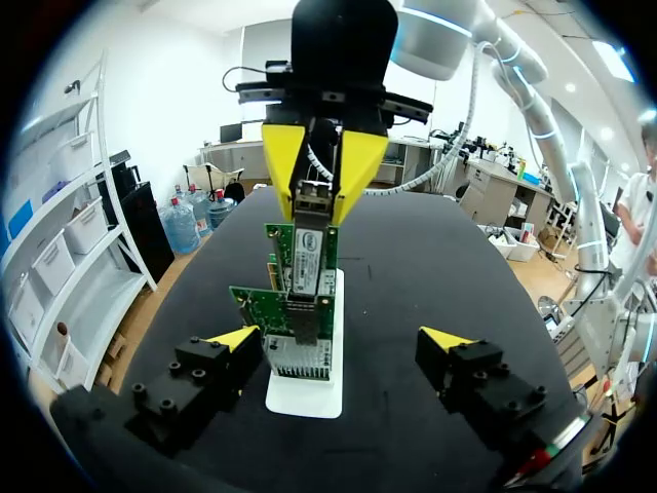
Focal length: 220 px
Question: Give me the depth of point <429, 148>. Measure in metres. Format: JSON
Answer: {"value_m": 2.224}

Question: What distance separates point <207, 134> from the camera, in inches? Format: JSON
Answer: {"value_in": 85.1}

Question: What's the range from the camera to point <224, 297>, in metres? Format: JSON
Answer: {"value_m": 0.299}

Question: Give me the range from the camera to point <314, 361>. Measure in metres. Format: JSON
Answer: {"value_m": 0.158}

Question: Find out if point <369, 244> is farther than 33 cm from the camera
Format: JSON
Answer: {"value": true}

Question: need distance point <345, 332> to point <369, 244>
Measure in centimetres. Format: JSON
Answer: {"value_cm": 20.6}

